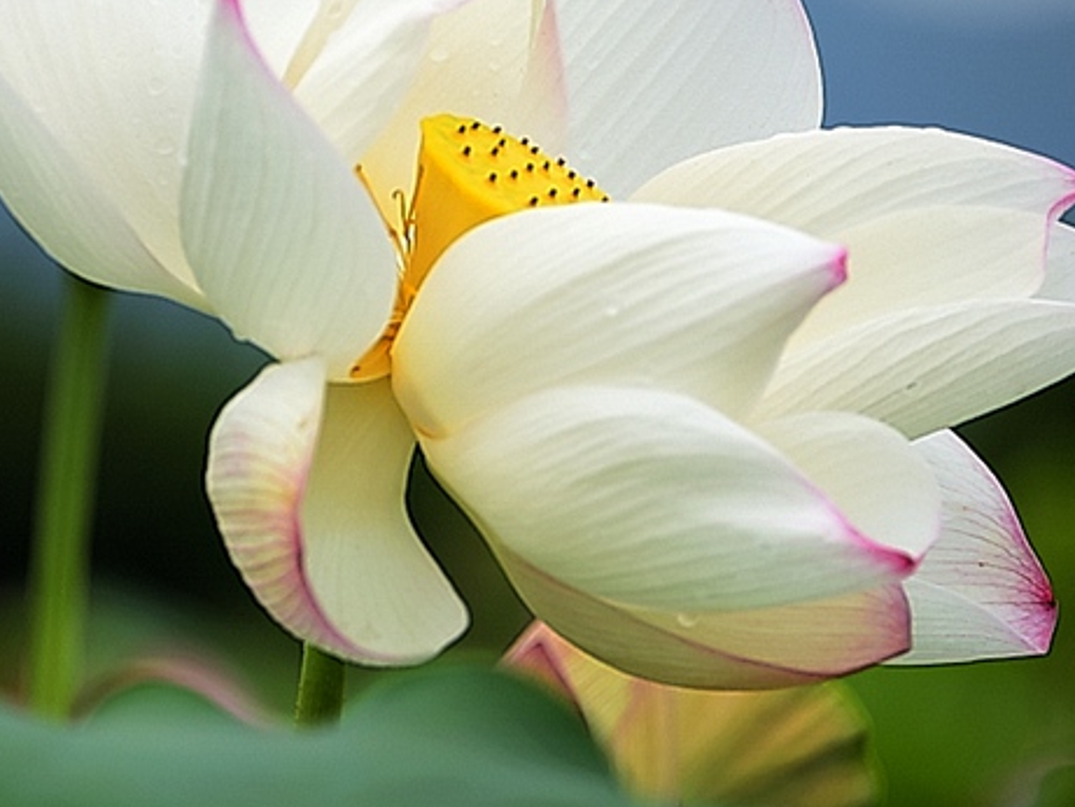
Q: Distance of the white petal at pixel (651, 504) relative to the white lotus flower at pixel (486, 313)? Roughly is fine.
A: 4 cm
